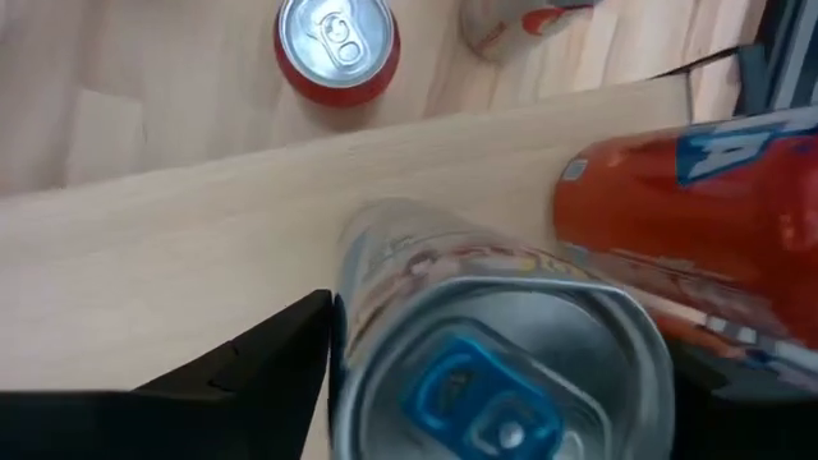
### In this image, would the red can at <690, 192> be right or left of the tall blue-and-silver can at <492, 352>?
right

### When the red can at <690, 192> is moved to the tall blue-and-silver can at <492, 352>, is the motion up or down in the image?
down

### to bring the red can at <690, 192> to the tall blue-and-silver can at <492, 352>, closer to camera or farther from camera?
closer

